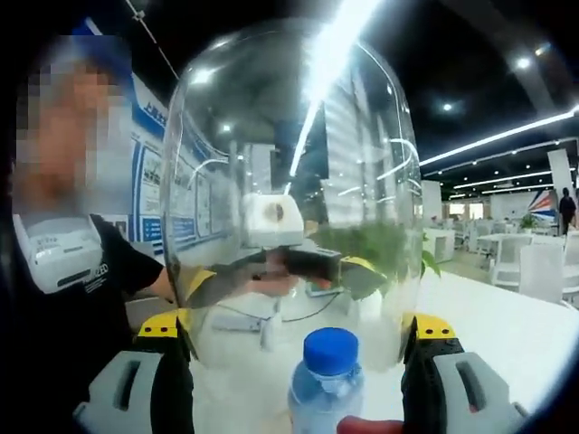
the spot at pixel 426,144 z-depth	2987 millimetres
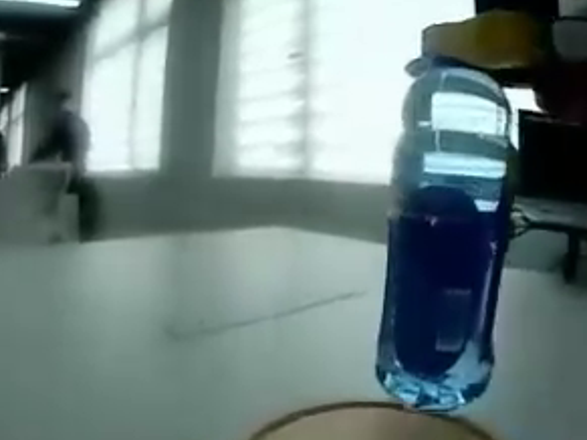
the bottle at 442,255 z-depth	186 millimetres
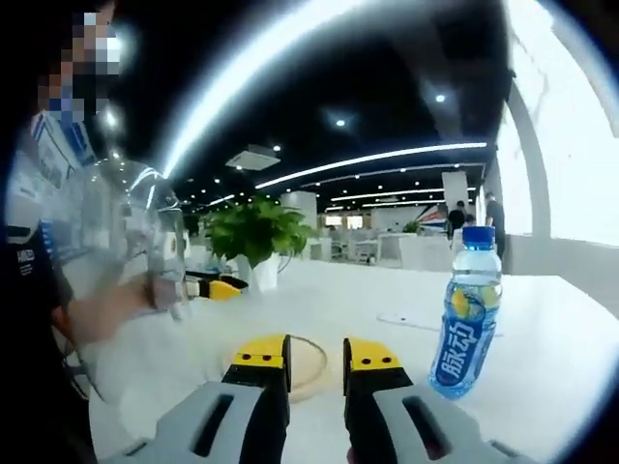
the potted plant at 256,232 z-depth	588 millimetres
